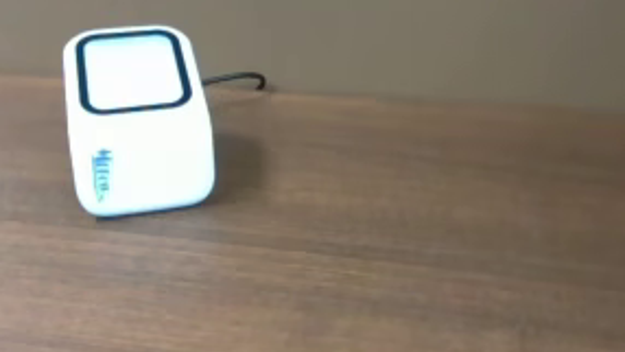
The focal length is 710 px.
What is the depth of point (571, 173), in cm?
51.1
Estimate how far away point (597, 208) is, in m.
0.473
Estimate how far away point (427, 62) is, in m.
0.607
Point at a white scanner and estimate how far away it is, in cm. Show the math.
Position in the image: (138, 110)
Opposite edges: (69, 127), (208, 111)
Span in pixels = sqrt((208 - 69)**2 + (127 - 111)**2) = 140 px
True span ~ 8.8 cm
Distance = focal length * true span / span in pixels = 710 * 8.8 / 140 = 44.6 cm
